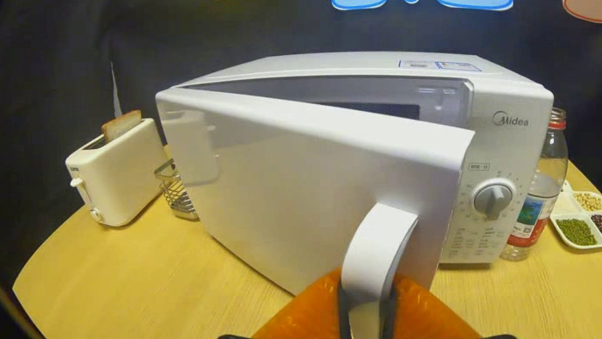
### Calculate the distance from the door at (310, 186) to pixel (307, 325). Give it in mm. No need to be exact. Answer in JSON.
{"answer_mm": 82}

### Is it the upright handle or pixel (358, 91) that's farther from the camera? Answer in JSON.
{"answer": "pixel (358, 91)"}

